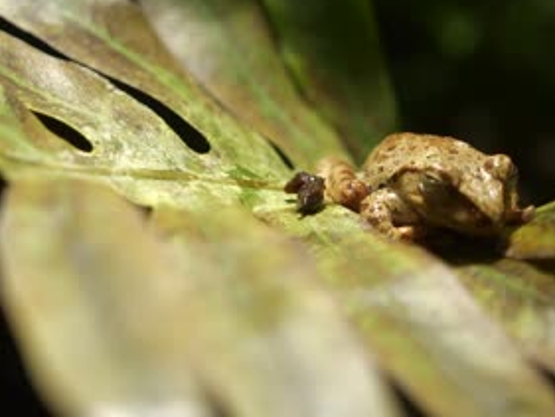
I want to know how far the small brown frog at (429, 186) is from the camera. (Unit: mm) Answer in JSON.
Answer:
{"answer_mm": 188}
Please work out how wide the small brown frog at (429, 186) is. (Unit: mm) Answer in JSON.
Answer:
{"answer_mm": 13}
